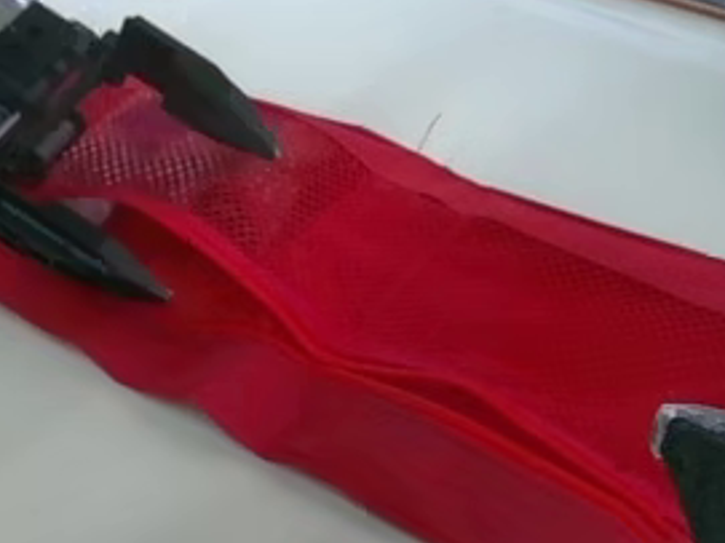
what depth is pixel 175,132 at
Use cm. Estimated at 42.9 cm.
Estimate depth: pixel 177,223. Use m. 0.385 m.
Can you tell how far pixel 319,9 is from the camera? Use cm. About 56.7 cm.
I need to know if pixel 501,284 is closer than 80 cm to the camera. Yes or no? Yes.
